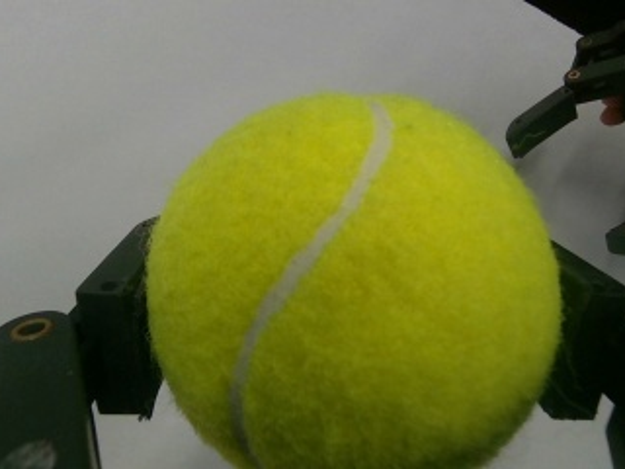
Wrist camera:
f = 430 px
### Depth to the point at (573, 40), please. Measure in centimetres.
about 38.4 centimeters

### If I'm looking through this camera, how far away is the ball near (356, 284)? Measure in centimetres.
about 4.0 centimeters

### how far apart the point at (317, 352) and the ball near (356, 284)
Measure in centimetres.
about 0.8 centimeters

